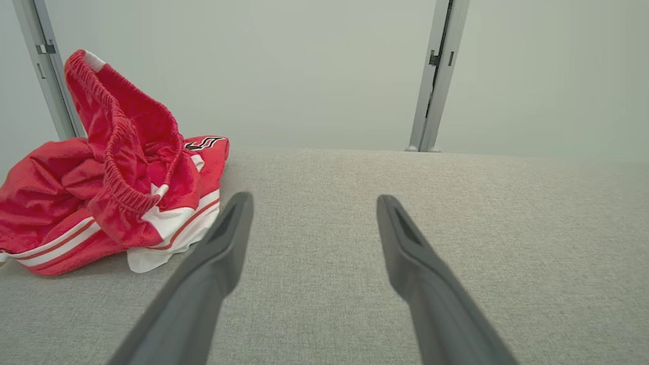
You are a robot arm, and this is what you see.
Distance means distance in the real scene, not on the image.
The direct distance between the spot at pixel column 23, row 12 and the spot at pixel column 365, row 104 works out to 851 mm.
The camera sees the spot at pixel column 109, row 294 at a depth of 249 mm.
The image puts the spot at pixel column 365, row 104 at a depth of 856 mm.
